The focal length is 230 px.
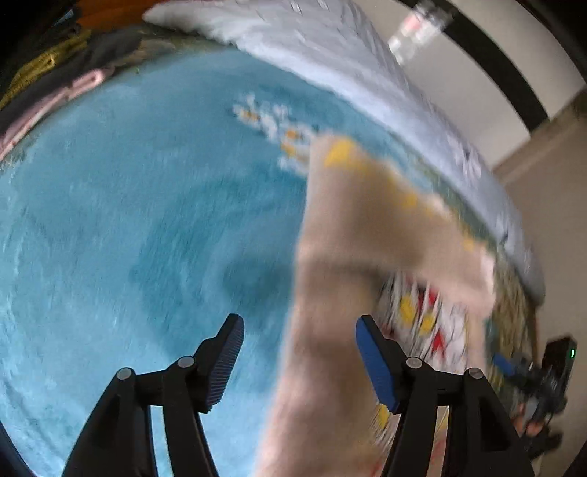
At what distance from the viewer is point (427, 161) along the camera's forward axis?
1.244ft

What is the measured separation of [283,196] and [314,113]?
6.65 inches

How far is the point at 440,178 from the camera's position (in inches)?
14.95

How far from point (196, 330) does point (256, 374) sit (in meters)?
0.045

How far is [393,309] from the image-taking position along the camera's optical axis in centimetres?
16.6

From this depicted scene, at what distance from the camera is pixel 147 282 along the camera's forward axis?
4.52 inches

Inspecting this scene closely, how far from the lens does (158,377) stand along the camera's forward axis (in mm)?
65

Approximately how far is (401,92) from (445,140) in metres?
0.156

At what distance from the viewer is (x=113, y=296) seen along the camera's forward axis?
102 mm

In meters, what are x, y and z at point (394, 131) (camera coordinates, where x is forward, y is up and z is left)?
(0.359, 0.246, -0.189)

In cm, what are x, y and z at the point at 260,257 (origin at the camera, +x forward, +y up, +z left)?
(15.4, 0.0, 2.5)

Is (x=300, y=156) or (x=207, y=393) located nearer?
(x=207, y=393)

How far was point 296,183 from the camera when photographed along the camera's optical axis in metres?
0.196

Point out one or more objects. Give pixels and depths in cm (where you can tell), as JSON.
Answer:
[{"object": "fluffy blue blanket", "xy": [128, 220], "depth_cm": 12.1}, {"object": "beige garment", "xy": [349, 239]}]

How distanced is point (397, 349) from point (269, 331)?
0.081 meters

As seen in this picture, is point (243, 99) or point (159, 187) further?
point (243, 99)

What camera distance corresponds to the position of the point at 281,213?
0.577 feet

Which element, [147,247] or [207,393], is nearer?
[207,393]
